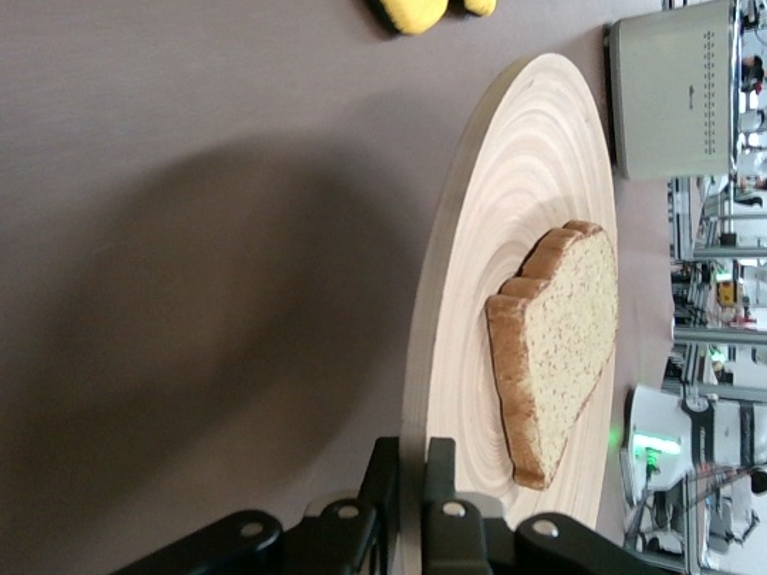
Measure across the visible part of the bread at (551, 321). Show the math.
Real size ≈ 13.4 cm
Edge pixels: (551, 230), (551, 480)
Size in the image = 480 − 230 = 250 px
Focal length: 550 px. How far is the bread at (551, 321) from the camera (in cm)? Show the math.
Distance = focal length × real size ÷ size in the image = 550 × 13.4 ÷ 250 = 29.5 cm
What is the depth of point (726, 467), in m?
0.966
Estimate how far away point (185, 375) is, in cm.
21.5
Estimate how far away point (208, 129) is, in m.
0.222
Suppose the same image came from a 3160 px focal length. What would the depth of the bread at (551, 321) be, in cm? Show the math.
Distance = focal length × real size ÷ size in the image = 3160 × 13.4 ÷ 250 = 169.4 cm
